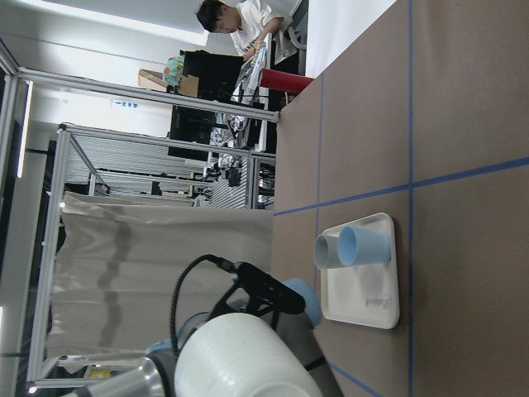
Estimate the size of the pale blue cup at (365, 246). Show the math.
Real size ≈ 10.0 cm
Opposite edges: (337, 246), (390, 246)
Size in pixels = 390 - 337 = 53 px
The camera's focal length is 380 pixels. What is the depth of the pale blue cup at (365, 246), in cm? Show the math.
Distance = focal length * real size / size in pixels = 380 * 10.0 / 53 = 71.7 cm
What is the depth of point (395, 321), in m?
0.695
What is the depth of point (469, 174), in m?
0.570
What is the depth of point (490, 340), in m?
0.508
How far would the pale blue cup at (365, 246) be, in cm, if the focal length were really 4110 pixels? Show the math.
Distance = focal length * real size / size in pixels = 4110 * 10.0 / 53 = 775.5 cm
